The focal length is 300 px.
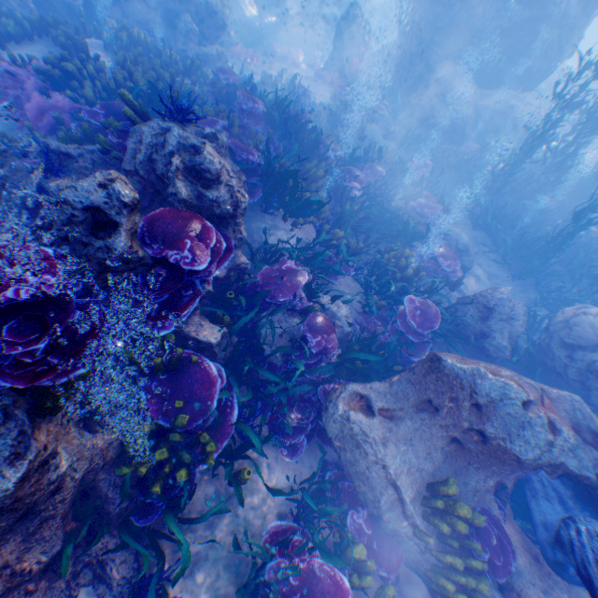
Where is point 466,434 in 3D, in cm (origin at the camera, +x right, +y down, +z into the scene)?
(262, 211, 467)

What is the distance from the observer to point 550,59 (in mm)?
13805

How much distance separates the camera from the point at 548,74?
14492mm

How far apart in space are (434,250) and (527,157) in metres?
6.09

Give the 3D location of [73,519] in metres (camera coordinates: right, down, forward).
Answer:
(-2.42, 2.36, 3.21)

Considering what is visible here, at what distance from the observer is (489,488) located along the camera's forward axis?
5008mm

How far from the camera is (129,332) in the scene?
4121 millimetres

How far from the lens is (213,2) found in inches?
488

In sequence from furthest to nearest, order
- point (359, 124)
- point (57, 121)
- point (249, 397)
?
point (359, 124) → point (57, 121) → point (249, 397)

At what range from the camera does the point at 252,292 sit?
5.83 m

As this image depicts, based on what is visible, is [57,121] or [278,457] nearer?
[278,457]

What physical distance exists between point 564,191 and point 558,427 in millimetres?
15965

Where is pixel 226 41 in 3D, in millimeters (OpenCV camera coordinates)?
(-3894, -13842, 16078)

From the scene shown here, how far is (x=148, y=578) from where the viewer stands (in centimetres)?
329

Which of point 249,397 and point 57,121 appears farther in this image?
point 57,121

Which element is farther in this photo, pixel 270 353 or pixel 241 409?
pixel 270 353

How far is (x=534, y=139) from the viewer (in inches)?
401

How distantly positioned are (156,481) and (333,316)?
423cm

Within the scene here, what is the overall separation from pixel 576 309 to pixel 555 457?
533 centimetres

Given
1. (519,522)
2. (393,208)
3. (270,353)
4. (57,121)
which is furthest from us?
(393,208)

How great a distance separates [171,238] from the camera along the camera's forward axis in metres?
3.36

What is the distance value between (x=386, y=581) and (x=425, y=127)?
1744cm

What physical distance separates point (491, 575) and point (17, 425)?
21.1 ft
